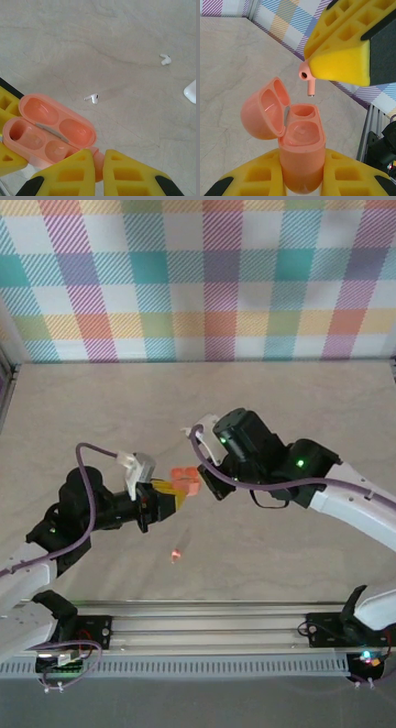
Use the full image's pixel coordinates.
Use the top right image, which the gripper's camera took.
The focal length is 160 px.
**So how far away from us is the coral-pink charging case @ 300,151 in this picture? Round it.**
Roughly 0.06 m.

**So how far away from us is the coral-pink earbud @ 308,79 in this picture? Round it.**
Roughly 0.11 m.

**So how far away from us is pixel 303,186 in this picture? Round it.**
Roughly 0.07 m.

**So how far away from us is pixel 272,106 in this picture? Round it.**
Roughly 0.08 m.

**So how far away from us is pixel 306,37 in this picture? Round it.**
Roughly 0.75 m.

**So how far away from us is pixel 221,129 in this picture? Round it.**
Roughly 0.32 m.

